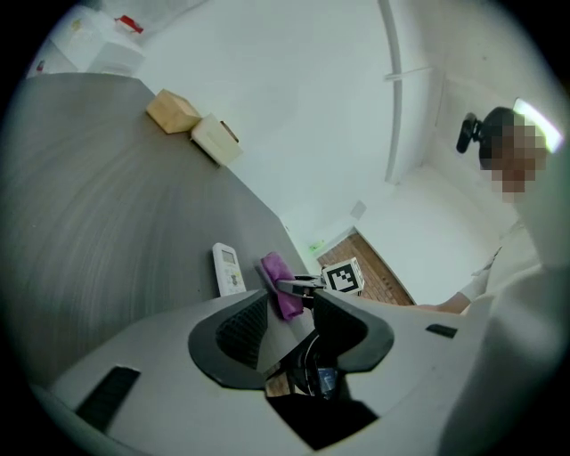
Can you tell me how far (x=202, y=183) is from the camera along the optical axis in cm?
33.6

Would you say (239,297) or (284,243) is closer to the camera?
(239,297)

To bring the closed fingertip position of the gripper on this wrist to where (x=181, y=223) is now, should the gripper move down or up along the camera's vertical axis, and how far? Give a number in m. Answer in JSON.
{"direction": "up", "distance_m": 0.059}

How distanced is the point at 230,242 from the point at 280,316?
21.4 cm

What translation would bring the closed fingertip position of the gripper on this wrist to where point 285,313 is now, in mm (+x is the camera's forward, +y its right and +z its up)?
(181, -12, -157)

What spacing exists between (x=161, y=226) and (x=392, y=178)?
6.931 ft

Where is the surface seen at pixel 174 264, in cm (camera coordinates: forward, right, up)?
(14.5, -15.1, -5.2)

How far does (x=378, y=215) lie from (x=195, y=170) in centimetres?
199.4

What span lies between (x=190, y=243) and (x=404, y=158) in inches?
81.59

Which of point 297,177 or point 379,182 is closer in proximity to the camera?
point 297,177

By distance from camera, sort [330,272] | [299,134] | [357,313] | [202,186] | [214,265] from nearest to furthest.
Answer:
[357,313]
[214,265]
[330,272]
[202,186]
[299,134]

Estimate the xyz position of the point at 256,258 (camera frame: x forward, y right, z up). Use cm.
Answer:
(36.5, -8.7, -9.2)

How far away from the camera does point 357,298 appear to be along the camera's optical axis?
84 millimetres

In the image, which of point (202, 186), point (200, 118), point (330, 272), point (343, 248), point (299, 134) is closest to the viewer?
point (330, 272)

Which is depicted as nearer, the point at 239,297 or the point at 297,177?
the point at 239,297

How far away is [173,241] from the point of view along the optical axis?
163 mm

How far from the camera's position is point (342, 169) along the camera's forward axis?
105.6 cm

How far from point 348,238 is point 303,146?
59.59 inches

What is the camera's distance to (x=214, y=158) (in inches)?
19.53

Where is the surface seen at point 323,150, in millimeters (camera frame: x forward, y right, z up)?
(849, 256, 526)

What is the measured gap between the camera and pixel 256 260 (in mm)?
360

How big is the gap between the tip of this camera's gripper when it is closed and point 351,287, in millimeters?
189

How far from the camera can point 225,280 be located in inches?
7.11

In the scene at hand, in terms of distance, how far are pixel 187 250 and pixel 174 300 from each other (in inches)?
3.25

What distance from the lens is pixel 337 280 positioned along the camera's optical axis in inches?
9.80

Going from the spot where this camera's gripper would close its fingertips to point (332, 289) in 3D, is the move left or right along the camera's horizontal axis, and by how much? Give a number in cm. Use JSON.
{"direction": "right", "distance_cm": 8.2}

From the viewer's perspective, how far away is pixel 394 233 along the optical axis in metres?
1.461
